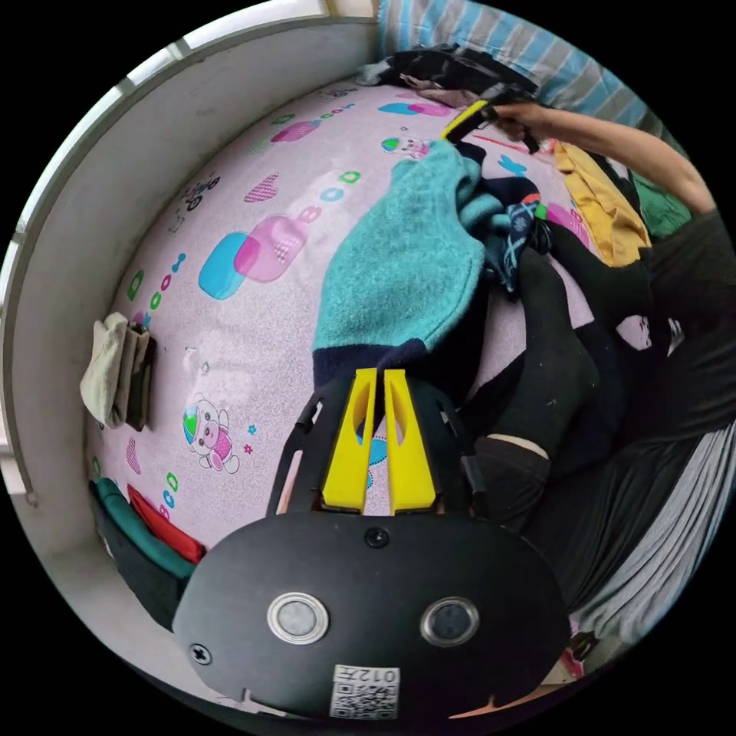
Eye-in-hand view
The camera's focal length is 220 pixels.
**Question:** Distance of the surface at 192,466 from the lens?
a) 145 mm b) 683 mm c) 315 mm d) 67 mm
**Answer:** c

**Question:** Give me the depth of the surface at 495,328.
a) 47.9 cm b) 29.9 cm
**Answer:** b

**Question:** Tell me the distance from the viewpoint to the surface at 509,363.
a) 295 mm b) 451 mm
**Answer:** a

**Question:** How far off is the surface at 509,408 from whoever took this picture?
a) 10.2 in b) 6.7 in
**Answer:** a

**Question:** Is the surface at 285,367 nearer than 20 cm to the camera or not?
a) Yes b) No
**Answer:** b

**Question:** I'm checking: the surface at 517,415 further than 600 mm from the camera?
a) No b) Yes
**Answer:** a

